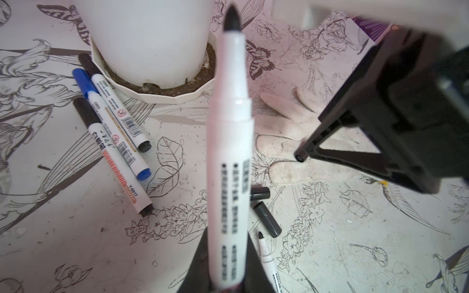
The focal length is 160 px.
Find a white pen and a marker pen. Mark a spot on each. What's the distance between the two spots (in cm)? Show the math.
White pen: pixel (230, 121), depth: about 4.2 cm
Marker pen: pixel (139, 138), depth: about 17.1 cm
Offset across the image: about 9.0 cm
Depth offset = 17.1 - 4.2 = 12.9 cm
Straight-line distance = sqrt(offset across the image^2 + depth offset^2) = sqrt(9.0^2 + 12.9^2) = 15.7 cm
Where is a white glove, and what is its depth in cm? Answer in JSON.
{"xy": [282, 131], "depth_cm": 22.9}
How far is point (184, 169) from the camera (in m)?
0.185
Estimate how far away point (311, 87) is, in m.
0.291
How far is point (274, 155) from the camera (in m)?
0.213
